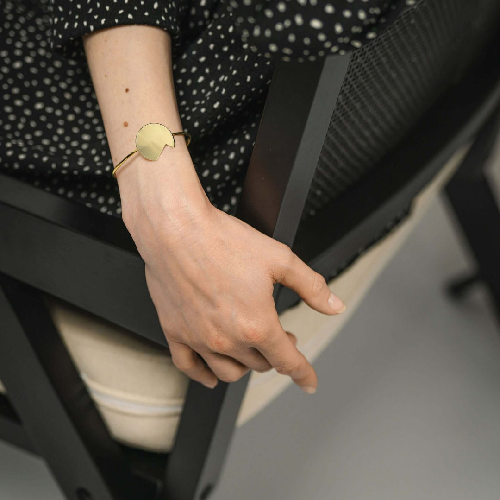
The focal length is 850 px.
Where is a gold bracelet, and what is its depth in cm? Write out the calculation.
Pixel: (153, 142)
Opposite edges: (113, 169), (186, 132)
Size in the image = sqrt((186 - 113)^2 + (169 - 132)^2) = 82 px
Actual size: about 5.8 cm
Depth = focal length * actual size / size in the image = 850 * 5.8 / 82 = 60.1 cm
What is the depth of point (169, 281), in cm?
60.2
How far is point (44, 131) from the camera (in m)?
0.699
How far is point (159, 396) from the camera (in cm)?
70.0
